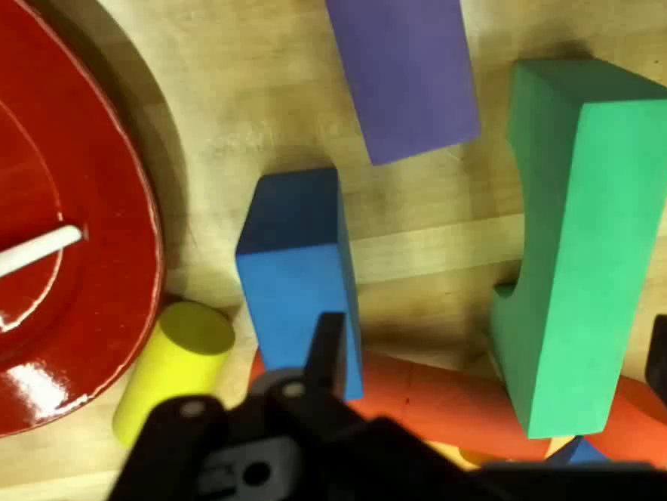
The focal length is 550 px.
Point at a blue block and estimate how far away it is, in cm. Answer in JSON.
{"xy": [294, 263], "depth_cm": 18.9}
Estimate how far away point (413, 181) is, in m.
0.262
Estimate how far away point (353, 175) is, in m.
0.257
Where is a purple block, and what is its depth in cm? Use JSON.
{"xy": [401, 40], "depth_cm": 15.9}
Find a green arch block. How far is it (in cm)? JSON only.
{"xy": [596, 123], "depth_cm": 17.6}
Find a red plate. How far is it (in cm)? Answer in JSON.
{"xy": [26, 346], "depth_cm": 27.5}
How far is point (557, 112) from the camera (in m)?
0.192
